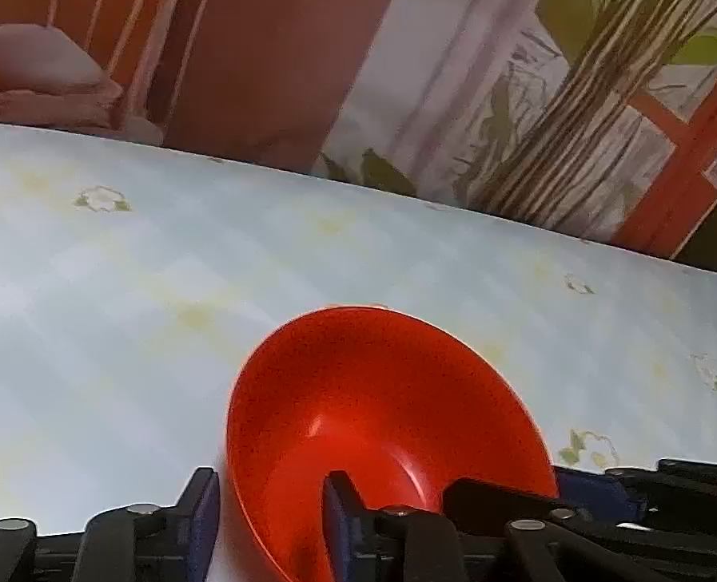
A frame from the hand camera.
Where in the image can you see the red bowl?
(382, 432)
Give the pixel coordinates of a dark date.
Not in frame.
